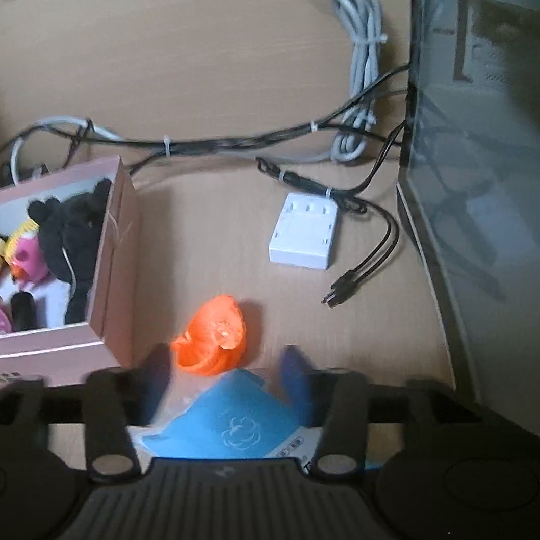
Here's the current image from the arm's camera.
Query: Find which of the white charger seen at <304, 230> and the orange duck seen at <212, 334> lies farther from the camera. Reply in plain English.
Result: For the white charger seen at <304, 230> versus the orange duck seen at <212, 334>, the deeper object is the white charger.
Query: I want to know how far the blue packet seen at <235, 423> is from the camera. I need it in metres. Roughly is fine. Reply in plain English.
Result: From the lens, the blue packet seen at <235, 423> is about 0.17m away.
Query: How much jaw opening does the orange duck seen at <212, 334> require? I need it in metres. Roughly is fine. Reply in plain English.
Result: Measured across, the orange duck seen at <212, 334> comes to 0.05m.
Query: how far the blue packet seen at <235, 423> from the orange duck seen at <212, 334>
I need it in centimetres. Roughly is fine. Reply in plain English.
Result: The direct distance between the blue packet seen at <235, 423> and the orange duck seen at <212, 334> works out to 7cm.
